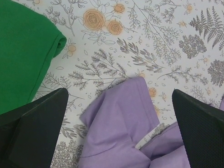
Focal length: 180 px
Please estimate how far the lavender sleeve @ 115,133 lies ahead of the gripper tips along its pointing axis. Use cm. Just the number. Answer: 2.7
